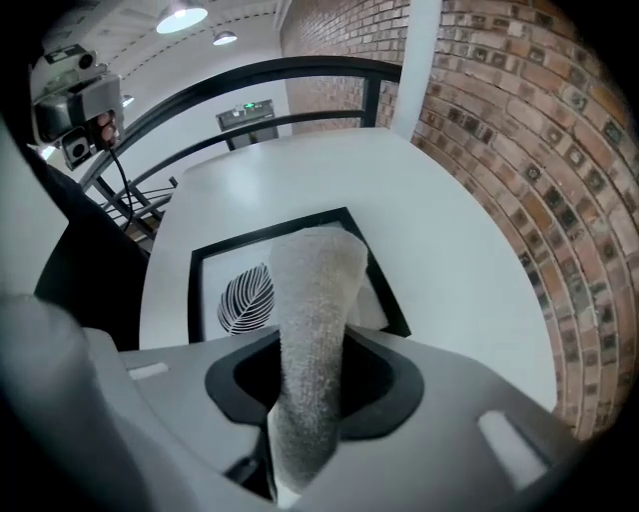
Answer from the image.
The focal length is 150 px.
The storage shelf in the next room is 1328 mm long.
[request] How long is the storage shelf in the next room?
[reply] The storage shelf in the next room is 1328 mm long.
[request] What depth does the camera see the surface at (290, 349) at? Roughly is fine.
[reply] approx. 73 millimetres
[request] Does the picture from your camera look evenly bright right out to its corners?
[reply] No, the corners fade to black around the wide, curved view.
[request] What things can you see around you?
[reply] I can see a white table, a black-framed picture, a fuzzy grey object, a brick wall, black railings, ceiling lights and a hand holding a device.
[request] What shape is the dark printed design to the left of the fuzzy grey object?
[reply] A leaf shape with stripes
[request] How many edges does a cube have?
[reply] A cube has 12 edges.
